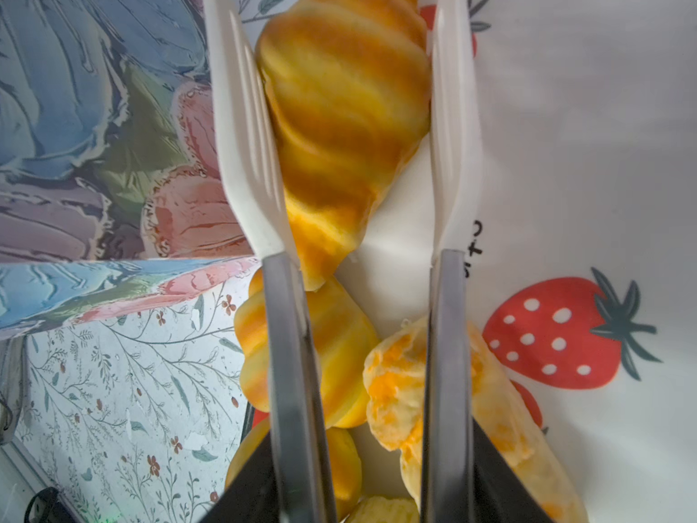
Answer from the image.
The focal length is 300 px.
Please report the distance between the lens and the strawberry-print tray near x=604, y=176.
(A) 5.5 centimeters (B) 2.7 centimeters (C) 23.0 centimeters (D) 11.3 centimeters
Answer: D
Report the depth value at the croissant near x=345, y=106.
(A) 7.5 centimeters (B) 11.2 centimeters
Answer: B
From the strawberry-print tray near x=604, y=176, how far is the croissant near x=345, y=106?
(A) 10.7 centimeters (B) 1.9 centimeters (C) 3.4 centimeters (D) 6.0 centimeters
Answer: A
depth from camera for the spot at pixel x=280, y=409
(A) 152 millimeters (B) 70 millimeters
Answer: B
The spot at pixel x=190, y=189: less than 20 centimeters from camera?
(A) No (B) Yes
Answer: B
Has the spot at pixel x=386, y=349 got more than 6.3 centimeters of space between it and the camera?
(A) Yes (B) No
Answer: A
